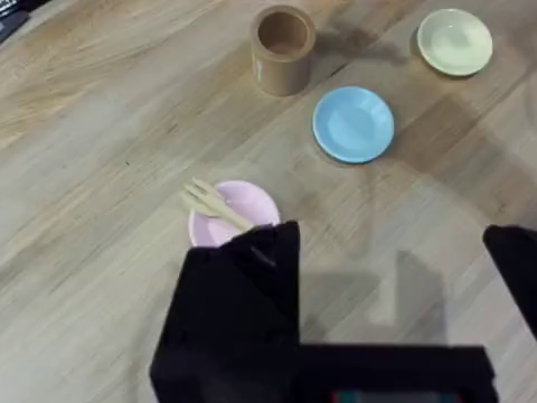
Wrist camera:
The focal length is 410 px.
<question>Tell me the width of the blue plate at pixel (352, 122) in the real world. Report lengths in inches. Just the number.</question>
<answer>3.0</answer>
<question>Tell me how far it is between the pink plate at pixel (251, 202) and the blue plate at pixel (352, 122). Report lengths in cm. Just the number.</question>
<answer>12.8</answer>
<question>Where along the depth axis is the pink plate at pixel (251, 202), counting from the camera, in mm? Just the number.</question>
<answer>368</answer>
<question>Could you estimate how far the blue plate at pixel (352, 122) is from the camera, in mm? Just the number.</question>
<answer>400</answer>
